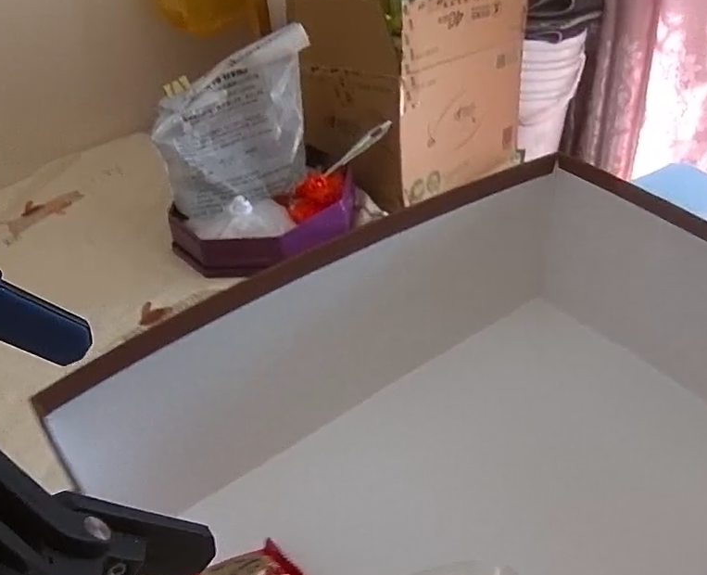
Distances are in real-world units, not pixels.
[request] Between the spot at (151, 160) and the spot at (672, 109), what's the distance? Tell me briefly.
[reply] 3.8 feet
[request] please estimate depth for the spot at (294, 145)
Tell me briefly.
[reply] Roughly 3.7 feet.
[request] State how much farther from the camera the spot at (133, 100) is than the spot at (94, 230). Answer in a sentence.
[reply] My estimate is 1.1 feet.
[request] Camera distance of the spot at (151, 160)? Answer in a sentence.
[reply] It's roughly 4.8 feet from the lens.
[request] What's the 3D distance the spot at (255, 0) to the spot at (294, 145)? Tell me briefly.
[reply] ~1.3 feet
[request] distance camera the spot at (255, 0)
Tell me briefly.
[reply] 4.3 feet.
